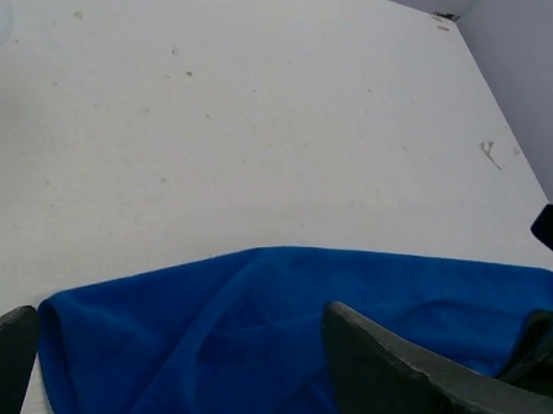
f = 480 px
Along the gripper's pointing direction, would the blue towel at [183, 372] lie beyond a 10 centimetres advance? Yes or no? no
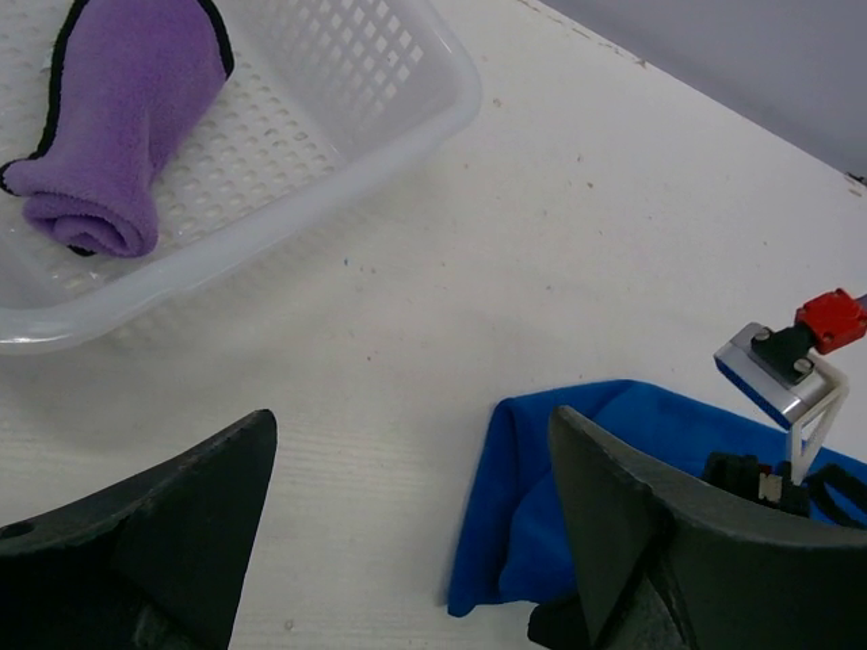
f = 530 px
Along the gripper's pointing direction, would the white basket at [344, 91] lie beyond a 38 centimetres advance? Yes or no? no
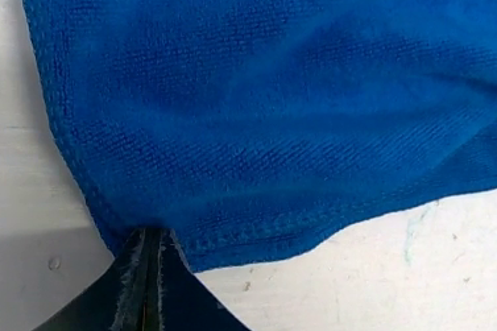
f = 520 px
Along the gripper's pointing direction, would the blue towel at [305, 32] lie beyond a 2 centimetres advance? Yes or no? yes
